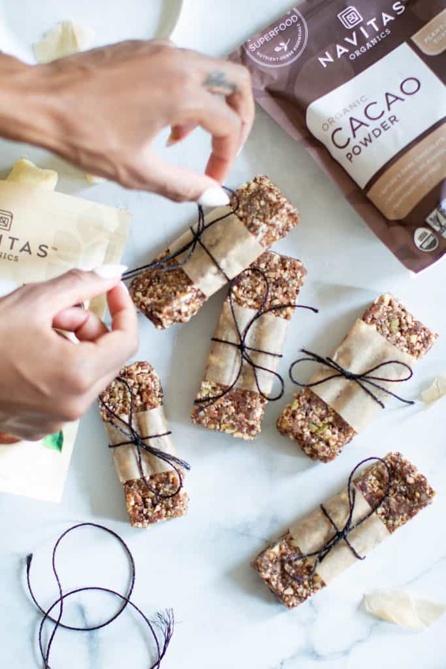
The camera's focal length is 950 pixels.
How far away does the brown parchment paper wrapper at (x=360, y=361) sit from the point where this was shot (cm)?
Estimated at 53.3 centimeters.
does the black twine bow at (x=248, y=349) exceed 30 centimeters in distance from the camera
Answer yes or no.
yes
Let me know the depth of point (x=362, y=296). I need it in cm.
It's roughly 54.5 centimeters from the lens.
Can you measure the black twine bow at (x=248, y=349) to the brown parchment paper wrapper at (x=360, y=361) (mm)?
Straight line: 63 millimeters.
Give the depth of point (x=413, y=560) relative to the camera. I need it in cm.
I'd estimate 55.2 centimeters.
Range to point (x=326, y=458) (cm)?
Its depth is about 53.3 centimeters.
